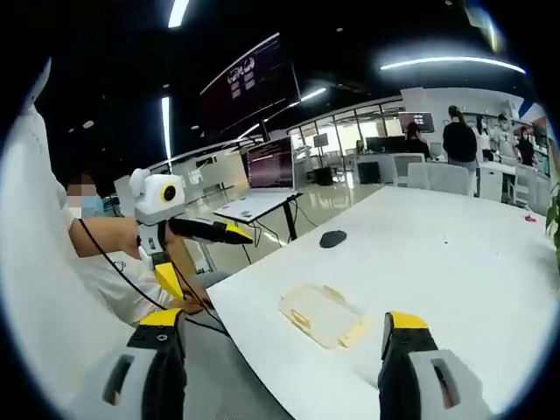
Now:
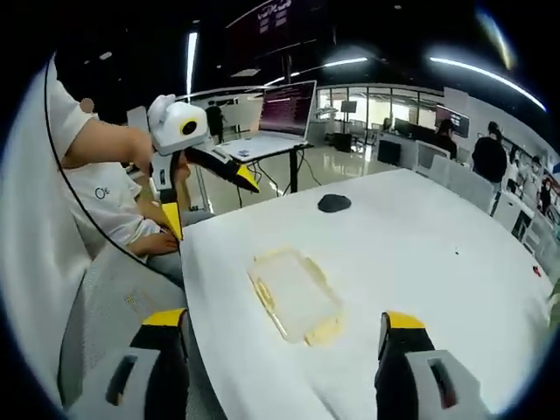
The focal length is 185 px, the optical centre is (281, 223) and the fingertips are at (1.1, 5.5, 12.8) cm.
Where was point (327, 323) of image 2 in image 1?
[354, 327]
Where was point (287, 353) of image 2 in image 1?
[328, 357]
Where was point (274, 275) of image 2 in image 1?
[302, 304]
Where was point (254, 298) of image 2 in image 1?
[291, 326]
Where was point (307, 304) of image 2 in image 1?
[334, 319]
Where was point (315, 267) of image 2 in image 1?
[332, 291]
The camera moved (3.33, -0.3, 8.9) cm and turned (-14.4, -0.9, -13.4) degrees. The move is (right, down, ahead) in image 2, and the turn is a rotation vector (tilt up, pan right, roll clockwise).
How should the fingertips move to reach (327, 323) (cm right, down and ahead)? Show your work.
In image 1: (354, 327)
Lens distortion: too large to triangulate
Depth ≈ 24.2 cm
Right of the camera ≈ 7.0 cm
Down from the camera ≈ 15.0 cm
Offset = (right, down, depth) − fingertips = (7.0, 15.0, 24.2) − (1.1, 5.5, 12.8) = (5.9, 9.5, 11.4) cm
Between the fingers? no
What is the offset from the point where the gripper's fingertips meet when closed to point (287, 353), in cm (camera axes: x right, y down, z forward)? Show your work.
In image 1: (328, 357)
Lens distortion: too large to triangulate
Depth ≈ 20.6 cm
Right of the camera ≈ 0.9 cm
Down from the camera ≈ 17.8 cm
Offset = (right, down, depth) − fingertips = (0.9, 17.8, 20.6) − (1.1, 5.5, 12.8) = (-0.2, 12.3, 7.8) cm
Between the fingers? no
